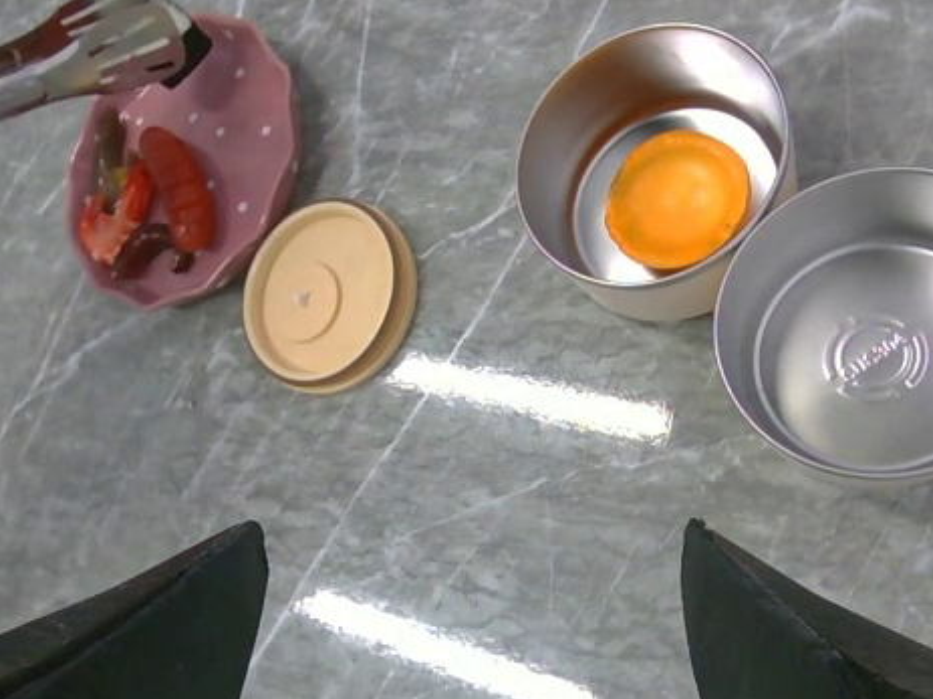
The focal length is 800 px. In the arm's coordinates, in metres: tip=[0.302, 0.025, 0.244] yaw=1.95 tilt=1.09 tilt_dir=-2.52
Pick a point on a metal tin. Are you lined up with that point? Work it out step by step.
Metal tin: pixel (653, 81)
Spot straight below the gripper: (708, 560)
Offset right in the image ≈ -0.009 m
Offset up in the image ≈ 0.216 m
Image right, in the arm's axes = (cos(yaw), sin(yaw)) = (cos(1.95), sin(1.95)) = (-0.370, 0.929)
Image up, in the arm's axes = (-sin(yaw), cos(yaw)) = (-0.929, -0.370)
Move = offset right × image right + offset up × image up = -0.009 × (-0.370, 0.929) + 0.216 × (-0.929, -0.370) = (-0.197, -0.088) m
New position = tip + move = (0.302, 0.025) + (-0.197, -0.088) = (0.105, -0.063) m
Length of the move = √((-0.197)² + (-0.088)²) = 0.216 m
Lined up (within 0.02 m)? 0.216 ≥ 0.02, so no
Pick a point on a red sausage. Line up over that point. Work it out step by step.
Red sausage: pixel (174, 168)
Spot straight below the gripper: (708, 560)
Offset right in the image ≈ -0.306 m
Offset up in the image ≈ 0.239 m
Image right, in the arm's axes = (cos(yaw), sin(yaw)) = (cos(1.95), sin(1.95)) = (-0.370, 0.929)
Image up, in the arm's axes = (-sin(yaw), cos(yaw)) = (-0.929, -0.370)
Move = offset right × image right + offset up × image up = -0.306 × (-0.370, 0.929) + 0.239 × (-0.929, -0.370) = (-0.109, -0.373) m
New position = tip + move = (0.302, 0.025) + (-0.109, -0.373) = (0.193, -0.348) m
Length of the move = √((-0.109)² + (-0.373)²) = 0.389 m
Lined up before moving (within 0.02 m)? 0.389 ≥ 0.02, so no
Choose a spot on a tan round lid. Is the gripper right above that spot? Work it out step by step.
Tan round lid: pixel (323, 276)
Spot straight below the gripper: (708, 560)
Offset right in the image ≈ -0.208 m
Offset up in the image ≈ 0.161 m
Image right, in the arm's axes = (cos(yaw), sin(yaw)) = (cos(1.95), sin(1.95)) = (-0.370, 0.929)
Image up, in the arm's axes = (-sin(yaw), cos(yaw)) = (-0.929, -0.370)
Move = offset right × image right + offset up × image up = -0.208 × (-0.370, 0.929) + 0.161 × (-0.929, -0.370) = (-0.073, -0.253) m
New position = tip + move = (0.302, 0.025) + (-0.073, -0.253) = (0.229, -0.228) m
Length of the move = √((-0.073)² + (-0.253)²) = 0.263 m
Lined up (within 0.02 m)? 0.263 ≥ 0.02, so no
